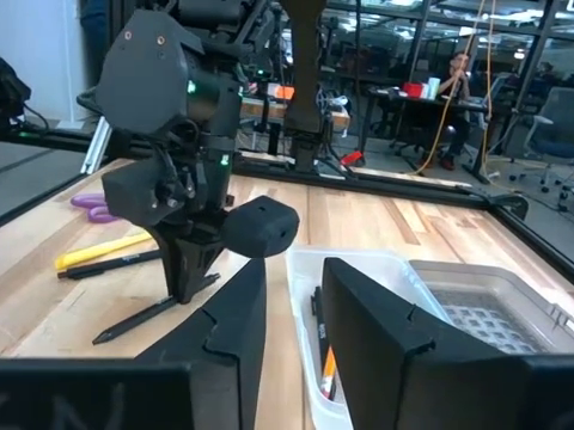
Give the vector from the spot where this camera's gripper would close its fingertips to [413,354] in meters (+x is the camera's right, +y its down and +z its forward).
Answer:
(0.015, 0.003, -0.049)

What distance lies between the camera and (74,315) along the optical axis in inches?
12.85

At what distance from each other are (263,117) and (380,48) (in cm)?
270.6

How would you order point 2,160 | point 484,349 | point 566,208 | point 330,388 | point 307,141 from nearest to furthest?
point 484,349
point 330,388
point 307,141
point 2,160
point 566,208

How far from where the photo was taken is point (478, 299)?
0.43m

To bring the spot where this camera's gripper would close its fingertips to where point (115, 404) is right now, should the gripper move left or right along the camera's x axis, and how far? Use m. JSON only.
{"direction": "left", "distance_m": 0.019}

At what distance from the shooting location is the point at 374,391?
0.07m

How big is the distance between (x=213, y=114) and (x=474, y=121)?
4.28 meters

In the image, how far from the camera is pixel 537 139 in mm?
3662

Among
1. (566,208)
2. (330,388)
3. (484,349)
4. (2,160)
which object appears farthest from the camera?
(566,208)

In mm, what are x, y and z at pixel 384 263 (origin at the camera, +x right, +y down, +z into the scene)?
(109, 54, 442)

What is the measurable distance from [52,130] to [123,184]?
62.9 cm

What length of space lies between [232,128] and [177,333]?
273 mm

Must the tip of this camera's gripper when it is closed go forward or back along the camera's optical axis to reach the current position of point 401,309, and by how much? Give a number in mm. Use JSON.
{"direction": "back", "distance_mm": 34}

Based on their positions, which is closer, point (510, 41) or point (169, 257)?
point (169, 257)

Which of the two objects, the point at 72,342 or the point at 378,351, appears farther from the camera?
the point at 72,342

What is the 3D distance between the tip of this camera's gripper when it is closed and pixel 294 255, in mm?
316

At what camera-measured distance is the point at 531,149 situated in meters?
3.71

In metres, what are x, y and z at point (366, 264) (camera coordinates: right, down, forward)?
(0.089, 0.056, 0.445)

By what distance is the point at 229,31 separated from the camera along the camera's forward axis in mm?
285

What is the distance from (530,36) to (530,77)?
0.37 meters

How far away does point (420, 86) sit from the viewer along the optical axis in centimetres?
370.9

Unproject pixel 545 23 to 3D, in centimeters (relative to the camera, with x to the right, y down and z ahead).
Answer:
(241.3, -179.2, 372.6)

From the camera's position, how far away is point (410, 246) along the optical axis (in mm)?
565

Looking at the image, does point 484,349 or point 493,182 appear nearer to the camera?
point 484,349

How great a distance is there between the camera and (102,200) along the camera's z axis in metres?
0.54

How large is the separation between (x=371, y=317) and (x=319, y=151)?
0.71 m
